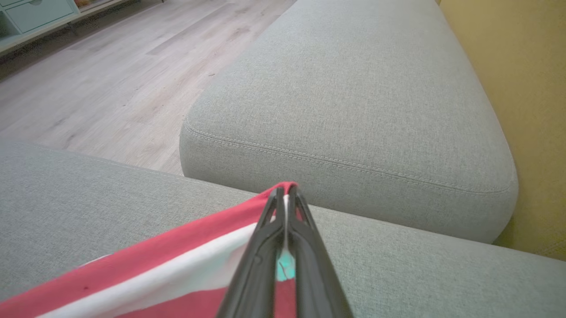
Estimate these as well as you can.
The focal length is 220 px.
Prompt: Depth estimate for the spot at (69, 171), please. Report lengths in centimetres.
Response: 25.9

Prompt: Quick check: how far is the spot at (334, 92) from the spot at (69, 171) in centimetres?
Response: 38.5

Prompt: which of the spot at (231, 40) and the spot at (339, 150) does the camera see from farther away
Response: spot at (231, 40)

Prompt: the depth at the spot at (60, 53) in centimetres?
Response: 145.0

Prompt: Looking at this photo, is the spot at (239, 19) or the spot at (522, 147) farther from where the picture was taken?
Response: spot at (239, 19)

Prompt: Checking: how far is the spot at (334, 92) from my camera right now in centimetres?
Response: 35.7

